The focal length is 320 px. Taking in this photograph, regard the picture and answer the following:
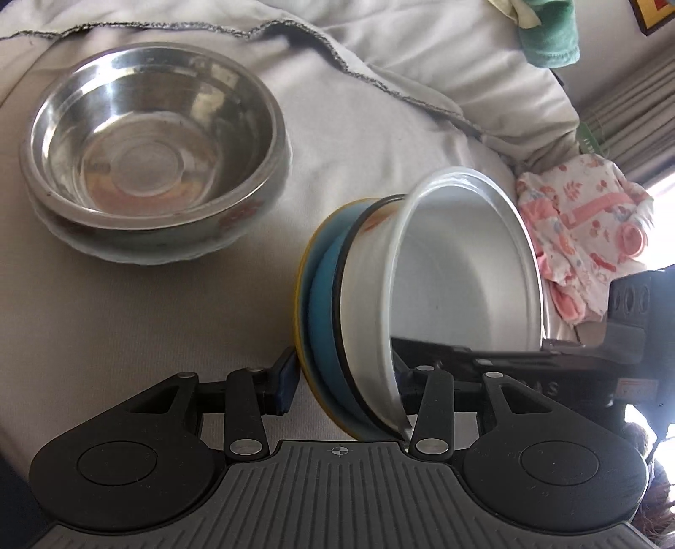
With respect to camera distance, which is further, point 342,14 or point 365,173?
point 342,14

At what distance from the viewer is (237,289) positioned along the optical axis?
19.7 centimetres

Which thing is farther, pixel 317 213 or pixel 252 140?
pixel 317 213

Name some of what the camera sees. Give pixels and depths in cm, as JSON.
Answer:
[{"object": "steel bowl", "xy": [156, 144], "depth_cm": 19.0}, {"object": "bed", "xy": [148, 317], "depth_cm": 15.9}]

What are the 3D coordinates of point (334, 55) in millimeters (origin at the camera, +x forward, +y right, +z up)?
(367, -6, 315)

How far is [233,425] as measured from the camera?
6.8 cm

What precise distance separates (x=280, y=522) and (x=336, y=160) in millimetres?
297

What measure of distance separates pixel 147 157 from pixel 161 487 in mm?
214

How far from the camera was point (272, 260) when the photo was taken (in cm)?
21.8

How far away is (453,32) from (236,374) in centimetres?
62.2

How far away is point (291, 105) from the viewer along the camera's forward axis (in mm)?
292

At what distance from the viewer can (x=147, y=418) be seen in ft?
0.21

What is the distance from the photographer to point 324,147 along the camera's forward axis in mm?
292

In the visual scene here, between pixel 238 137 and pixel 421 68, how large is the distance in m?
0.48

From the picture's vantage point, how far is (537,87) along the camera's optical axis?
52.5 cm

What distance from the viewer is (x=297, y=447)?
63 millimetres

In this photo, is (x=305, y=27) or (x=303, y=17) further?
(x=303, y=17)

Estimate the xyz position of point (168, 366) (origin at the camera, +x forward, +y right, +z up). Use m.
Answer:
(0.157, -0.097, -0.050)
